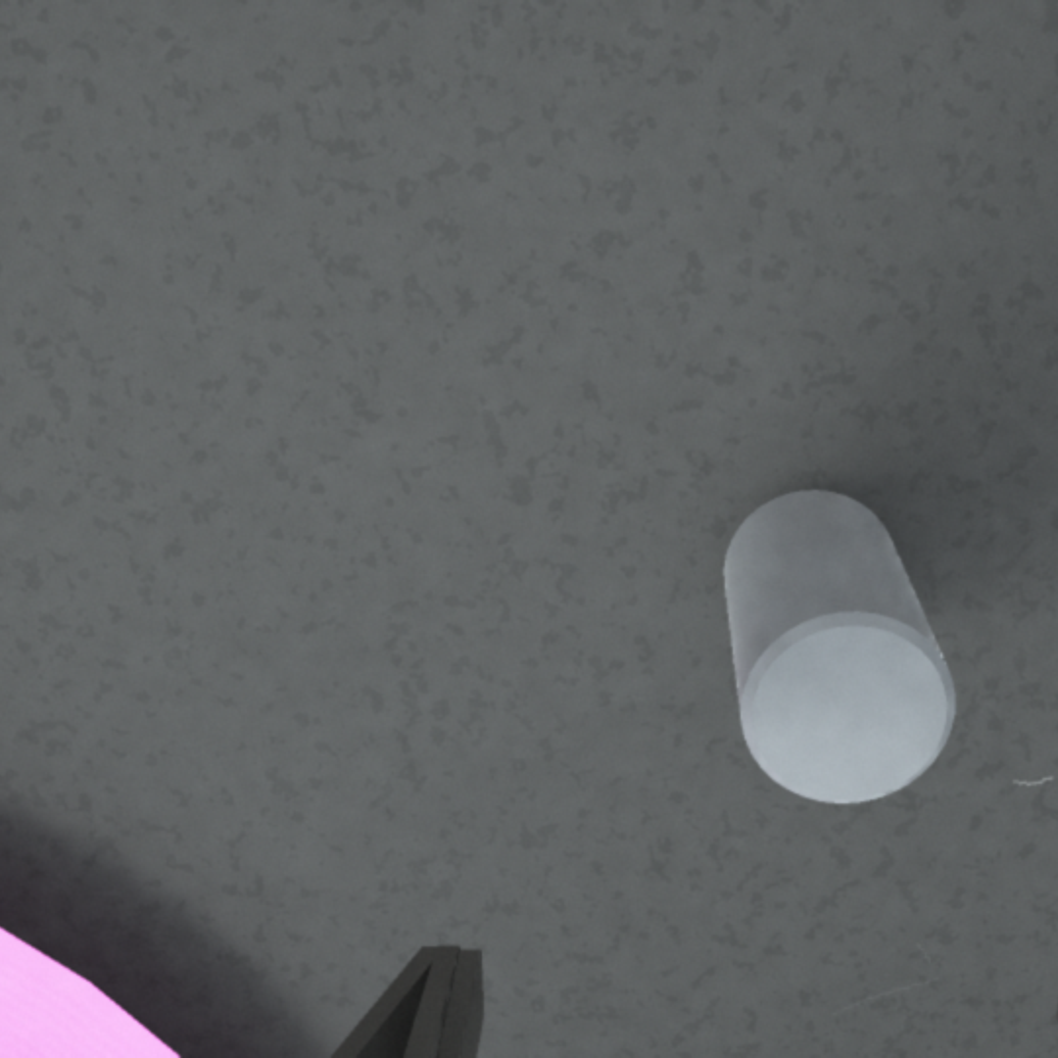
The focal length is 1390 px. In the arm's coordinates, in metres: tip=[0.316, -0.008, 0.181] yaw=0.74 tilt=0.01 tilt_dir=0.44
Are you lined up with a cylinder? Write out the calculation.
Cylinder: pixel (833, 651)
Spot straight below the gripper: (726, 599)
Offset right in the image: about 0.009 m
Offset up in the image: about 0.013 m, ignoring height (the point only appears below the landing spot because of the viewpoint)
Image right, in the arm's axes = (cos(yaw), sin(yaw)) = (cos(0.74), sin(0.74)) = (0.738, 0.674)
Image up, in the arm's axes = (-sin(yaw), cos(yaw)) = (-0.674, 0.738)
Move = offset right * image right + offset up * image up = 0.009 * (0.738, 0.674) + 0.013 * (-0.674, 0.738) = (-0.002, 0.016) m
Goal = tip + move = (0.316, -0.008) + (-0.002, 0.016) = (0.314, 0.008) m
Distance to move = sqrt((-0.002)^2 + 0.016^2) = 0.016 m
Lined up (within 0.02 m)? 0.016 < 0.02, so yes
